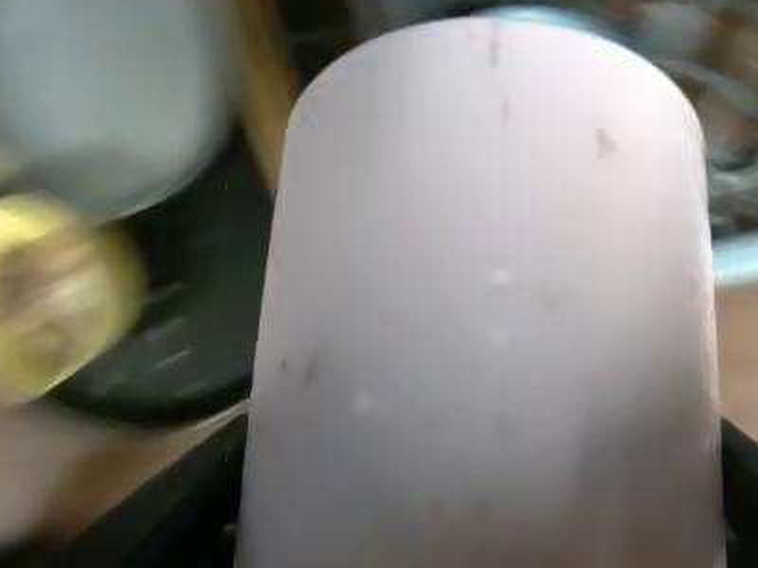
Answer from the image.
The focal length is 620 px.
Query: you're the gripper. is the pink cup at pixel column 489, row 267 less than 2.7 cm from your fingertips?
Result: no
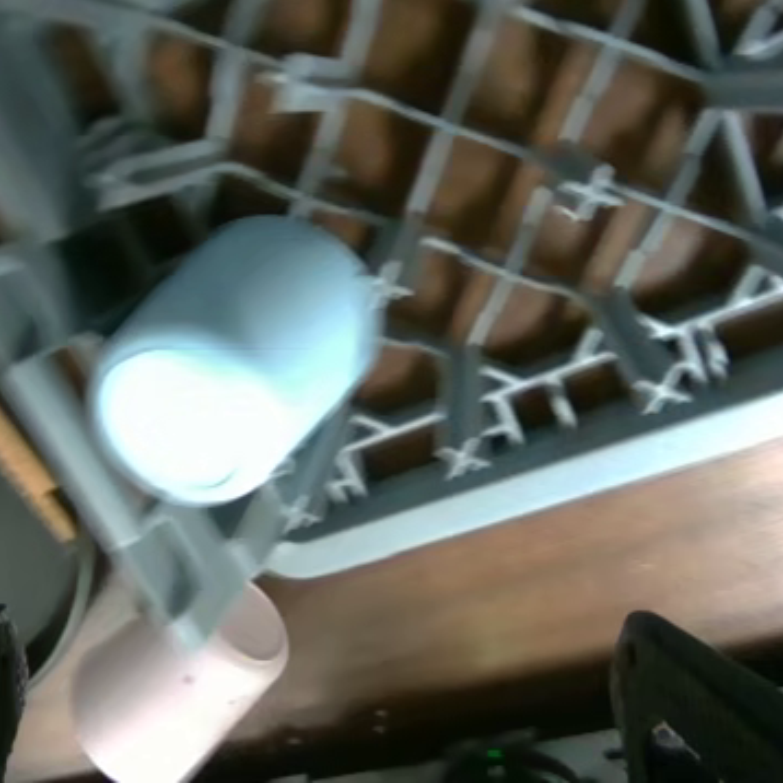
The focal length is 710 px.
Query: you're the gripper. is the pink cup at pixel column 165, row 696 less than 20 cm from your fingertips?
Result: no
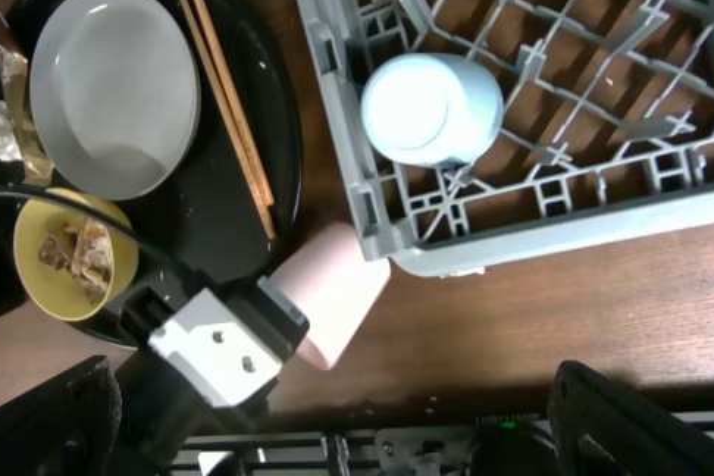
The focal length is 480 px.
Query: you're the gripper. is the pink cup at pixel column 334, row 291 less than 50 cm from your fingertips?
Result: yes
